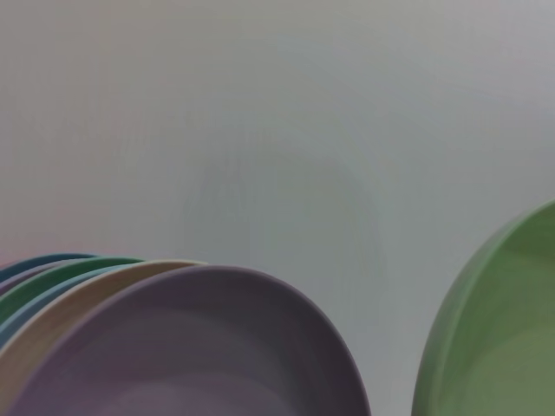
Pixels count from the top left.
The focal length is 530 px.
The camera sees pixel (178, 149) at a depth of 0.412 metres.
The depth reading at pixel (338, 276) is 0.451 metres.
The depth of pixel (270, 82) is 0.446 metres.
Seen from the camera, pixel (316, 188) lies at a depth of 0.452 metres.
